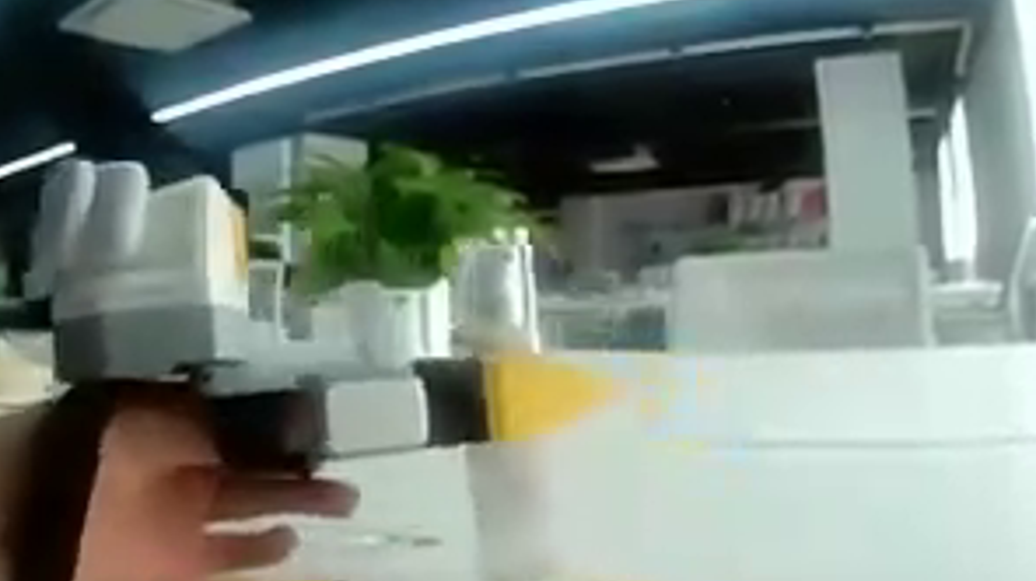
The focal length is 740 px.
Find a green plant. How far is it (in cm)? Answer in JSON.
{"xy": [383, 218], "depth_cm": 93.1}
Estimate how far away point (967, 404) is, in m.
0.55
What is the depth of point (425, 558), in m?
0.32
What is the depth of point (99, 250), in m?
0.21
